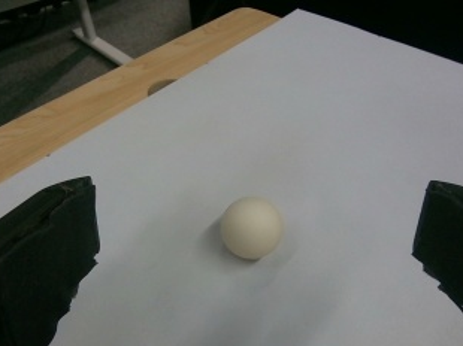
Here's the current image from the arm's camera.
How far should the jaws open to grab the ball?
0.040 meters
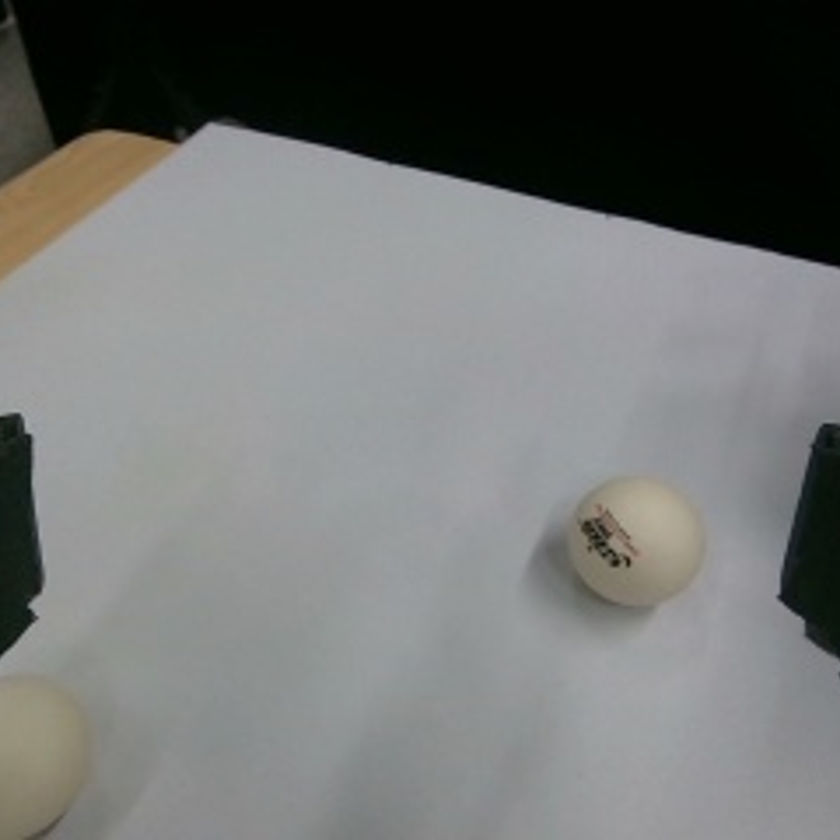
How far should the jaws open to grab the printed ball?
0.037 meters
